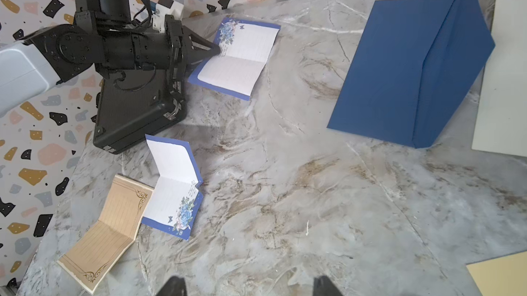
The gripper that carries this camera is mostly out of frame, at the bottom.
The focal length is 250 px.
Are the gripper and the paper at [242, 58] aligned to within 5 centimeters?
yes
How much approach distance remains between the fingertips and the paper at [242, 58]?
roughly 44.6 centimeters
